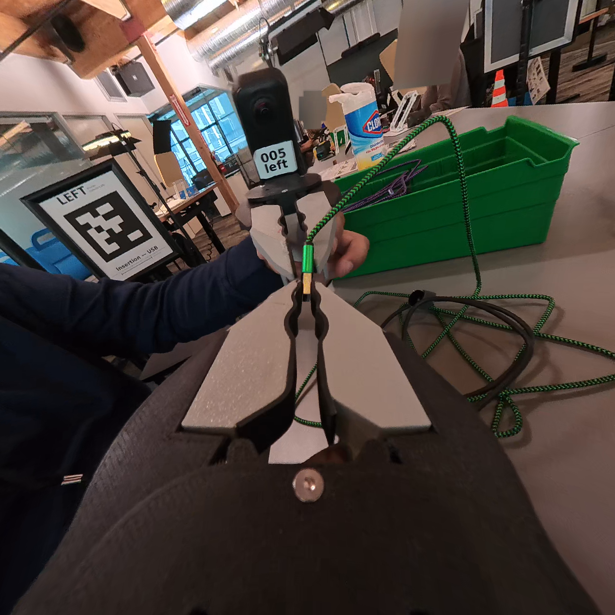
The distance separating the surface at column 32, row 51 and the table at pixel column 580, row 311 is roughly 562.5 centimeters.
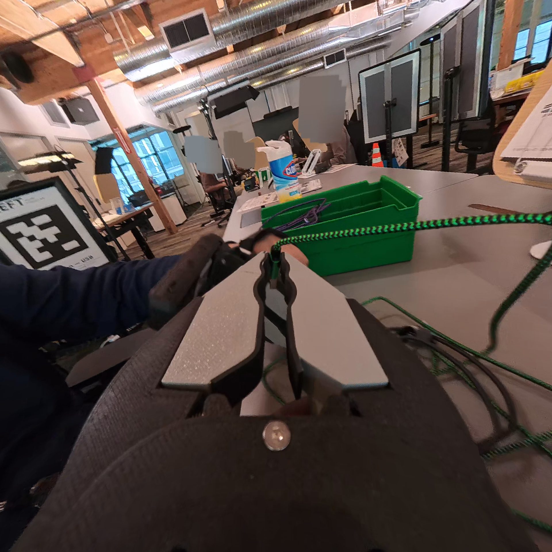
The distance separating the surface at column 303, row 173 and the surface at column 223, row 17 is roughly 361.2 centimeters.
